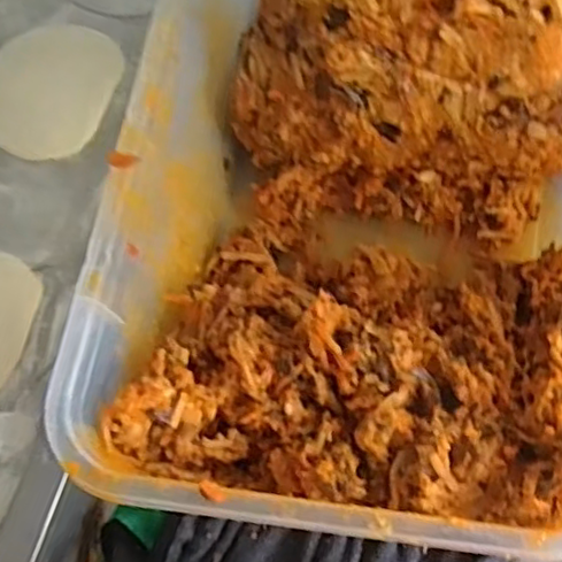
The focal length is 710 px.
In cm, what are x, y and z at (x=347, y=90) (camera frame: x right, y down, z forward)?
(4.1, -10.3, 41.7)

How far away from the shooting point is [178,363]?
0.384 m

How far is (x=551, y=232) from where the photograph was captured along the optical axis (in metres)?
0.476

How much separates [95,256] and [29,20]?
0.883 feet

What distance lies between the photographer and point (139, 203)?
403 mm

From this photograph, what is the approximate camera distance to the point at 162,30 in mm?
428

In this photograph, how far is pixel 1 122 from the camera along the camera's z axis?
0.550 m

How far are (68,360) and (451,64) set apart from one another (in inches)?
9.73

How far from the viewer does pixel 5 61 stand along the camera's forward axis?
56.7 centimetres

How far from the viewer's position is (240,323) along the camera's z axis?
1.305 feet

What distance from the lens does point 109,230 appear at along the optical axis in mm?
380

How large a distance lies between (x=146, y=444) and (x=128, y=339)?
5.9cm

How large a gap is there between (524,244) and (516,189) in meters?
0.038

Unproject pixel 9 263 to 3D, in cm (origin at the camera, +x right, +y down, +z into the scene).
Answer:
(-16.3, -0.5, 49.9)

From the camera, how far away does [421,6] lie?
0.376 metres

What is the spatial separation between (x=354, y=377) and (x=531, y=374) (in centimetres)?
10.3

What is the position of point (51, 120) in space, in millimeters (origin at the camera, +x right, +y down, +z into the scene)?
(-145, -101, 541)
